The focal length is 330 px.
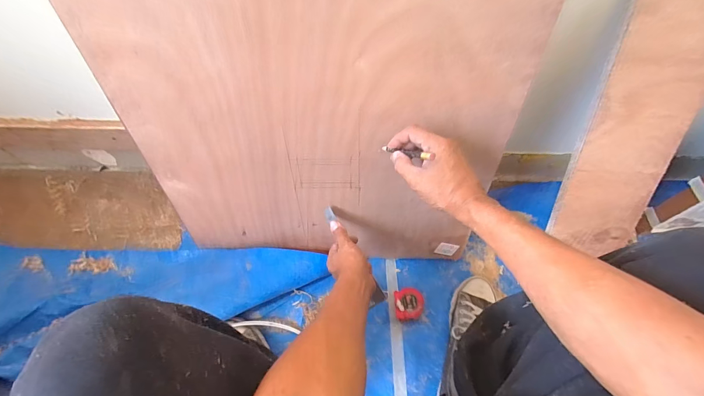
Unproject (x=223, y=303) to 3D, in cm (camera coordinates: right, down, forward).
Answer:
(-25.2, 20.7, 65.3)

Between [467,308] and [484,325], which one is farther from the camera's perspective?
[467,308]

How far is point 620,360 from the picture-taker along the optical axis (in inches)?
10.27

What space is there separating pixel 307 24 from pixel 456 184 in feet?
0.89

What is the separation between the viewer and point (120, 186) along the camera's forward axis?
2.829 feet

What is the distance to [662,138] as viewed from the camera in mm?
567

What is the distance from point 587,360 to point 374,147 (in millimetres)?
375

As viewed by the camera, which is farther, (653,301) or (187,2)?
(187,2)

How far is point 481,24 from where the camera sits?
0.40 meters

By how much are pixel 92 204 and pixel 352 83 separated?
780 mm

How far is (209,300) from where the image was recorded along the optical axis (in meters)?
0.66

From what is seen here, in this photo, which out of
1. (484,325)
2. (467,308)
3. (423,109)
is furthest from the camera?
(467,308)

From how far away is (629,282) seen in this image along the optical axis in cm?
27.8

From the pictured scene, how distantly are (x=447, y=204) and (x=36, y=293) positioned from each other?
0.85 meters

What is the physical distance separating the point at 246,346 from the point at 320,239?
0.39 meters

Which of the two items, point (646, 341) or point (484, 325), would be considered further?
point (484, 325)

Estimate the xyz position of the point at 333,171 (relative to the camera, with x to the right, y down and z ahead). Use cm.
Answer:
(-3.3, -4.6, 58.5)

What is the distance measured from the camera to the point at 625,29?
484 millimetres

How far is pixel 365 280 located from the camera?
1.652 feet

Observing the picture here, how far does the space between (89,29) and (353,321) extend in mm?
480

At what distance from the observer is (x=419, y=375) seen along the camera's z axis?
661mm

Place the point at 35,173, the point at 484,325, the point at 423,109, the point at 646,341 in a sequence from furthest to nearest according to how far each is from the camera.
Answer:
the point at 35,173 → the point at 484,325 → the point at 423,109 → the point at 646,341

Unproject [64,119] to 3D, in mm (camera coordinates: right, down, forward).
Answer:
(-635, -174, 736)
